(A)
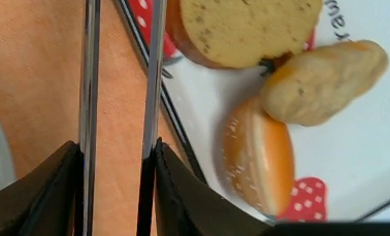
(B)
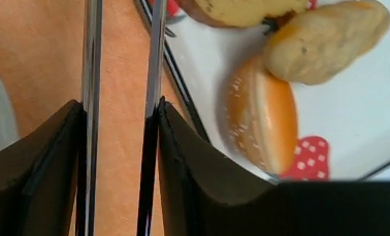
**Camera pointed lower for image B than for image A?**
yes

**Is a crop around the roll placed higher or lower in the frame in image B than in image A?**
higher

